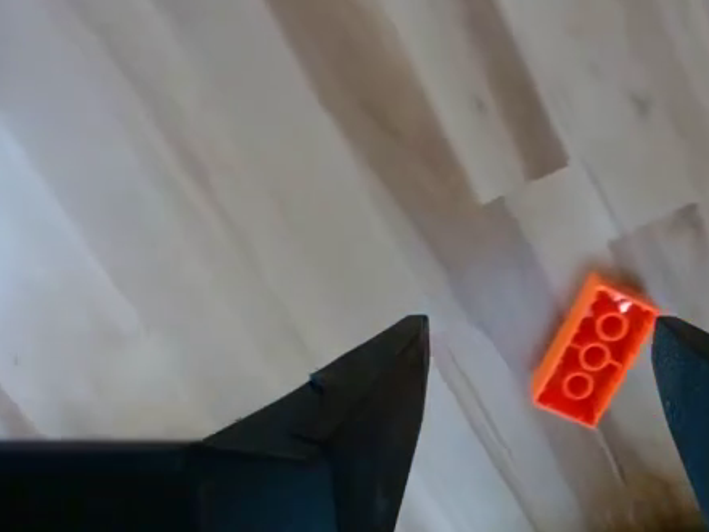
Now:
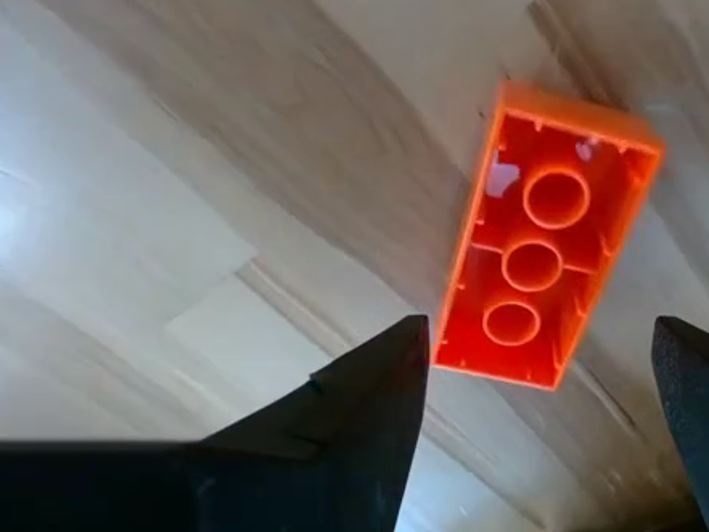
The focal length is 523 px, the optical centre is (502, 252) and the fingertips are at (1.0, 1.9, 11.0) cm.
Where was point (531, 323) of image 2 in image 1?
[588, 387]
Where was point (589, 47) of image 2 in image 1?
[631, 263]
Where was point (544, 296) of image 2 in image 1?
[596, 374]
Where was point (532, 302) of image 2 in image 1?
[591, 376]
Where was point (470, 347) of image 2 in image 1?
[555, 396]
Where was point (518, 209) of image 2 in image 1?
[593, 329]
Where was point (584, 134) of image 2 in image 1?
[625, 299]
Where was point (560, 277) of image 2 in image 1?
[606, 365]
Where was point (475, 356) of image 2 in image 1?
[557, 401]
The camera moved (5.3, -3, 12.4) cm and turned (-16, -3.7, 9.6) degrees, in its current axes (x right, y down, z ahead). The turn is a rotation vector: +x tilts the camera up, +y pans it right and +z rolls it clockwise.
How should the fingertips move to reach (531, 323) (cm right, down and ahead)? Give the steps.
Same point in image 1: (588, 387)
Lens distortion: small
Without the rotation = (588, 387) rotated by (16, 3.7, -9.6) degrees = (629, 221)
Disparity in y = 221 - 323 = -102 px
Pixels from centre = 221 - 252 = -31 px
Depth = (focal length * move down - pixels from centre * move ahead) / disparity = (523 * (-3) - (-31) * 12.4) / (-102) = (-1569 - (-384.4)) / (-102) = -1184.6 / (-102) = 11.6 cm
Right of the camera = (x - centre x) * depth / focal length = (531 - 502) * 11.6 / 523 = 0.6 cm
Down from the camera = (y - centre y) * depth / focal length = (323 - 252) * 11.6 / 523 = 1.6 cm
From the fingertips = (right, down, depth) - fingertips = (0.6, 1.6, 11.6) - (1.0, 1.9, 11.0) = (-0.4, -0.3, 0.6) cm
Between the fingers? maybe
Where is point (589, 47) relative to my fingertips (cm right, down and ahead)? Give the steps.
Same point in image 1: (631, 263)
Lens distortion: small
Without the rotation = (631, 263) rotated by (16, 3.7, -9.6) degrees = (661, 87)
Disparity in x = 661 - 589 = 72 px
Pixels from centre = 661 - 502 = 159 px
Depth = (focal length * move right - pixels from centre * move ahead) / disparity = (523 * 5.3 - 159 * 12.4) / 72 = (2771.9 - 1971.6) / 72 = 800.3 / 72 = 11.1 cm
Right of the camera = (x - centre x) * depth / focal length = (589 - 502) * 11.1 / 523 = 1.8 cm
Down from the camera = (y - centre y) * depth / focal length = (47 - 252) * 11.1 / 523 = -4.4 cm
From the fingertips = (right, down, depth) - fingertips = (1.8, -4.4, 11.1) - (1.0, 1.9, 11.0) = (0.8, -6.3, 0.1) cm
Between the fingers? no
